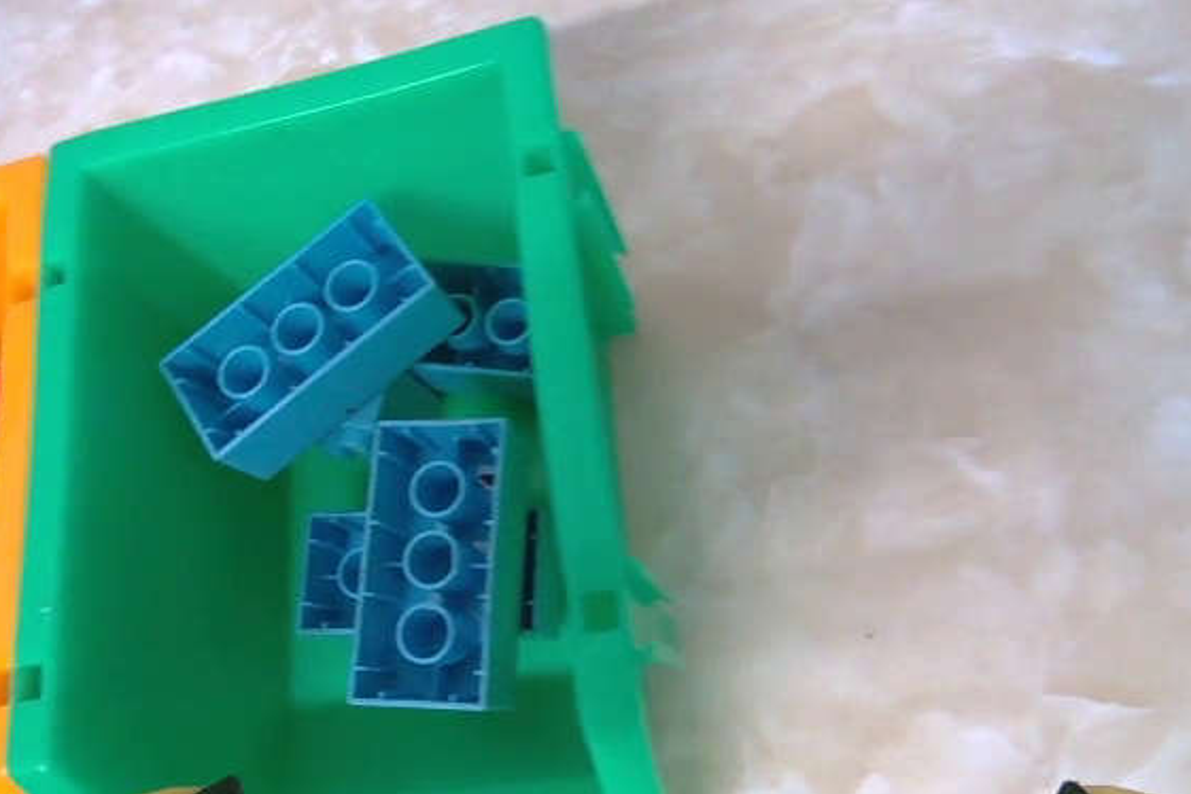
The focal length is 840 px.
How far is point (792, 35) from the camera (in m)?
0.25
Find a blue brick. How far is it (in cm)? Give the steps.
Position in the image: (311, 344)
Endpoints: (199, 432), (417, 260)
Size in pixels = √((417 - 199)² + (432 - 260)²) = 278 px
Physical size ≈ 6.4 cm
Distance = focal length × physical size / size in pixels = 840 × 6.4 / 278 = 19.3 cm
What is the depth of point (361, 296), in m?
0.20
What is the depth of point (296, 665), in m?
0.23
